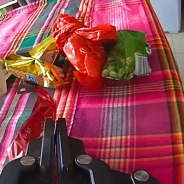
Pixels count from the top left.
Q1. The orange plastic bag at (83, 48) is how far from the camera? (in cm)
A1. 19.0 cm

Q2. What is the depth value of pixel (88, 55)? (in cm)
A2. 18.5 cm

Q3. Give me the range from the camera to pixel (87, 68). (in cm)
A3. 18.1 cm

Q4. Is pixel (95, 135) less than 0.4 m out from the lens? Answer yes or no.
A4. yes

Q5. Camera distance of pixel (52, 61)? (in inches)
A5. 9.2 in

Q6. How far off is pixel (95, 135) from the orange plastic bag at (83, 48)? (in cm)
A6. 9.0 cm

